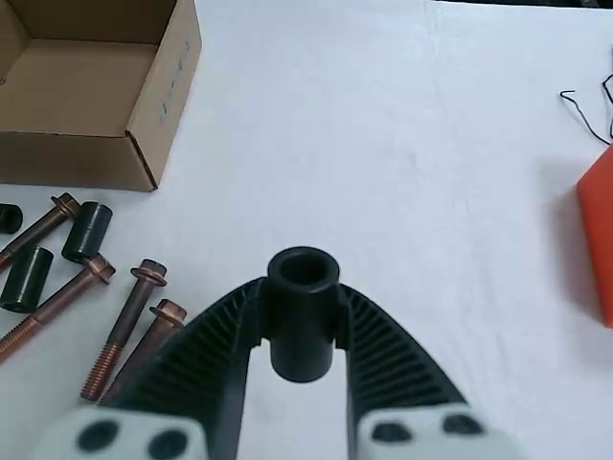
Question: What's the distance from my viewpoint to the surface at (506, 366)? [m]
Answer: Maybe 0.224 meters.

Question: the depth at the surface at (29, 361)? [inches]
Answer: 8.8 inches.

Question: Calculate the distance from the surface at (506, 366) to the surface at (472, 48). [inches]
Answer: That's roughly 10.4 inches.

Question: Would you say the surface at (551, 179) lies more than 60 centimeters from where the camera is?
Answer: No.

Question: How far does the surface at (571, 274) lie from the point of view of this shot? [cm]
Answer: Estimated at 25.5 centimeters.

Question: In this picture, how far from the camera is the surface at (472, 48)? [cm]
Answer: Its depth is about 36.3 centimeters.

